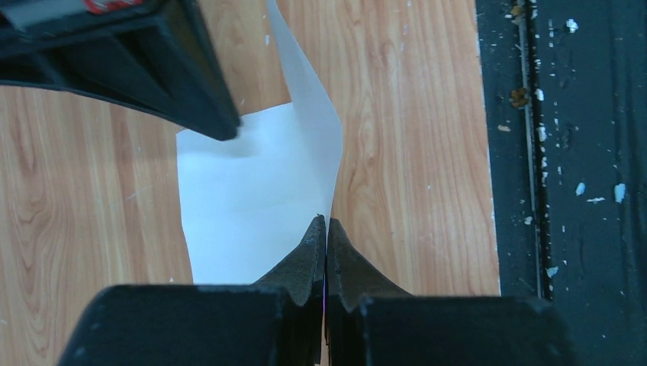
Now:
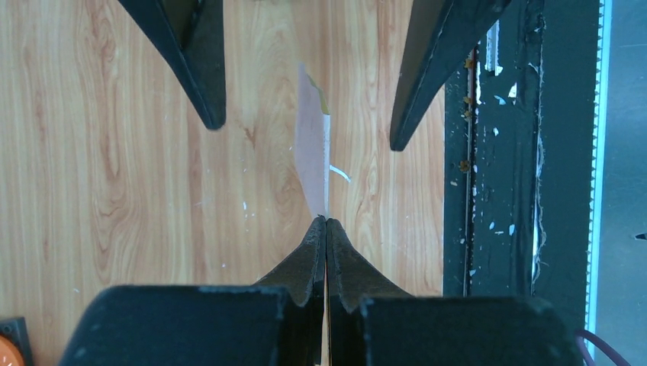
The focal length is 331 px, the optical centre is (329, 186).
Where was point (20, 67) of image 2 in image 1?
out of view
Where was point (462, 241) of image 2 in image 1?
[529, 220]
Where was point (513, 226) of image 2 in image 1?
[621, 186]
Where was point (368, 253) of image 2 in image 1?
[372, 249]
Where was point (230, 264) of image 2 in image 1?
[179, 276]
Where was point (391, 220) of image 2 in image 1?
[404, 195]
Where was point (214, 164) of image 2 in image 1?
[145, 139]
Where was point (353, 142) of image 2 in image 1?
[332, 80]
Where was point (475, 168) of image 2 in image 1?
[540, 94]
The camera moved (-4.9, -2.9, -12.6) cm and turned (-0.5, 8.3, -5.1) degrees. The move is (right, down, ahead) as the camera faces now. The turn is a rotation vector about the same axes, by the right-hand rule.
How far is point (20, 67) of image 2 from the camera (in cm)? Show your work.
Match in image 1: out of view, so can't triangulate
Depth by eye ≈ 36.0 cm
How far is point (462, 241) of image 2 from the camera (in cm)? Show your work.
Match in image 1: (529, 220)
Lens distortion: small
Without the rotation = (529, 220) rotated by (0.5, -8.3, 5.1) degrees = (465, 229)
Parallax in y = 229 − 241 = -12 px
Pixels from centre = 229 − 186 = 43 px
Depth = (focal length × move down − pixels from centre × move ahead) / parallax = (331 × (-2.9) − 43 × (-12.6)) / (-12) = (-959.9 − (-541.8)) / (-12) = -418.1 / (-12) = 34.8 cm
